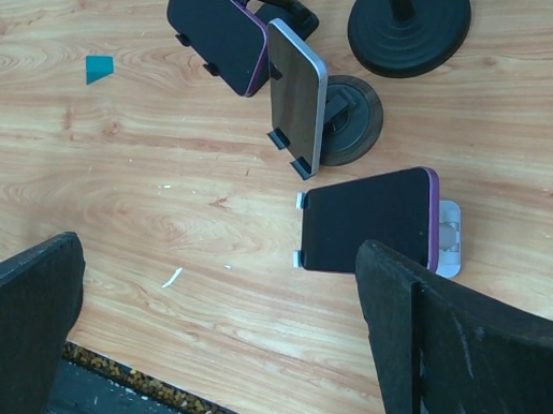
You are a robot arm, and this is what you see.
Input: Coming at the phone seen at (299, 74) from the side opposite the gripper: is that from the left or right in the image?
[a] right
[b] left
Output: [a]
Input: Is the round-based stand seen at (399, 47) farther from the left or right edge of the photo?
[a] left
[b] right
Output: [a]
